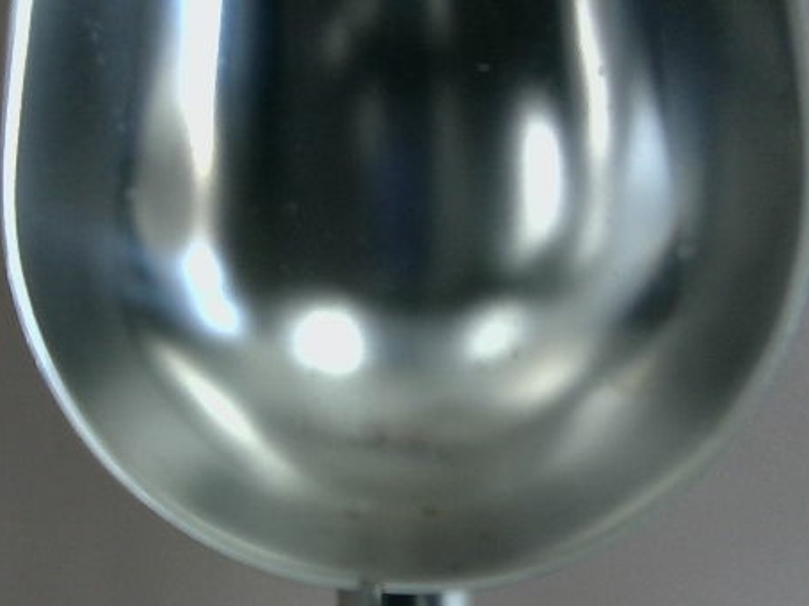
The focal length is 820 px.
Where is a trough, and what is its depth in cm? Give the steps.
Location: (409, 235)
Opposite edges: (27, 339), (783, 339)
Span in the image = 783 - 27 = 756 px
True span: about 10.5 cm
Depth = focal length * true span / span in the image = 820 * 10.5 / 756 = 11.4 cm
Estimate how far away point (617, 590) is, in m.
0.379
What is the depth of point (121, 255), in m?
0.109
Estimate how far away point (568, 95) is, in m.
0.111
